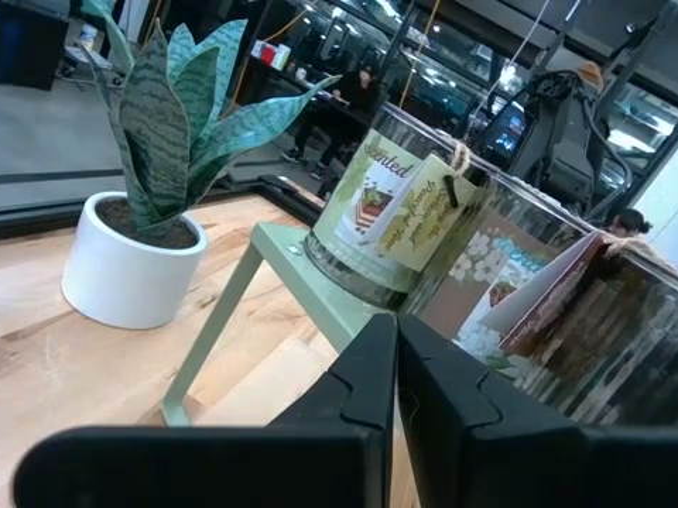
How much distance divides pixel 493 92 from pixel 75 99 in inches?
116.43

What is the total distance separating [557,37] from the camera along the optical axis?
335.4 cm

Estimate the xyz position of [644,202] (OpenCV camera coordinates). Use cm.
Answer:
(242.5, -40.9, 351.6)

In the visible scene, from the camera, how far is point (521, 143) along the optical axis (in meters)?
0.675

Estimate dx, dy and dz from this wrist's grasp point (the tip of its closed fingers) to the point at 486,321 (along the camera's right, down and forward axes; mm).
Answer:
(45, 7, 72)

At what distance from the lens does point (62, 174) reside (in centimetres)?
219.9

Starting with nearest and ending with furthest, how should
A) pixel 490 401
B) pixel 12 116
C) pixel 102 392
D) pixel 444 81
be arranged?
pixel 490 401, pixel 102 392, pixel 12 116, pixel 444 81

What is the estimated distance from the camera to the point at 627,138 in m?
3.520

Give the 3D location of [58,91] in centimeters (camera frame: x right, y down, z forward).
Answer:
(-188.5, -109.9, 312.7)

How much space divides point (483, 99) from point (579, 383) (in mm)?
3612

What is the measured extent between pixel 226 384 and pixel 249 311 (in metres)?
0.107

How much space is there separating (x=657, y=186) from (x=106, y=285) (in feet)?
13.617

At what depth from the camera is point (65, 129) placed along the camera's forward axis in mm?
2659

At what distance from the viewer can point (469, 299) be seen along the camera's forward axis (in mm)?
186

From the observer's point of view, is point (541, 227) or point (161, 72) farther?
point (161, 72)

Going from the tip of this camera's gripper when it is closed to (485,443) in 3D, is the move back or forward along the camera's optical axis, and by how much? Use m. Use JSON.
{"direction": "back", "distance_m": 0.056}

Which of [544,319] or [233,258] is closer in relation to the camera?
[544,319]

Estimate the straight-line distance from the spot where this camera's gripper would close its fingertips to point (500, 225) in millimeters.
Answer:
93

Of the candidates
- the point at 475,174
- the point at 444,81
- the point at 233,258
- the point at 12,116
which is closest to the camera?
the point at 475,174

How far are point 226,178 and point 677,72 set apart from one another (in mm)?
4053

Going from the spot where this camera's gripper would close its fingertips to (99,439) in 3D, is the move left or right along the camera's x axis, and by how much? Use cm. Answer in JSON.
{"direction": "left", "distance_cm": 3.2}

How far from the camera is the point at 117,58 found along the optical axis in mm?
308

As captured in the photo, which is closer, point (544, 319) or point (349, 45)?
point (544, 319)

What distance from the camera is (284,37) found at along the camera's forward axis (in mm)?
3541

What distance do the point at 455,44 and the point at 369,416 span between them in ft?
12.475

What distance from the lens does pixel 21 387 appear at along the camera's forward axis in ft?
0.900

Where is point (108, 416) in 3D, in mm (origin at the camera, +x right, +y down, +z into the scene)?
(-142, 100, 283)
